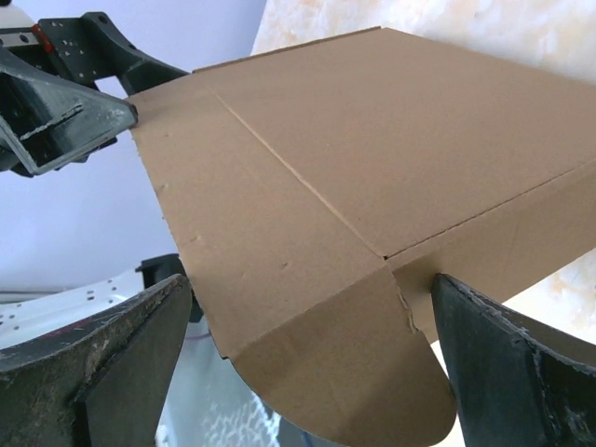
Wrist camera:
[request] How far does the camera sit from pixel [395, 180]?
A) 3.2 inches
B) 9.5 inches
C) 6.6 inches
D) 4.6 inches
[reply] C
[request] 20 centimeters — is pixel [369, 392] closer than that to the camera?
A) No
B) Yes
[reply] B
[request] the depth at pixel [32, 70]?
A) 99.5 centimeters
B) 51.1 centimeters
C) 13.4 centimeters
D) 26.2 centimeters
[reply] D
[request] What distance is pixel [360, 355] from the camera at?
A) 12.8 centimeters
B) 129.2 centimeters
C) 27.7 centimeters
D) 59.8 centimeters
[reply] A
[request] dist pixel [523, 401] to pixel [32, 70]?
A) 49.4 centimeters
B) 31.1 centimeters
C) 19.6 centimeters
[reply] B
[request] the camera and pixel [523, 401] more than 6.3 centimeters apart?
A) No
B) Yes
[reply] B
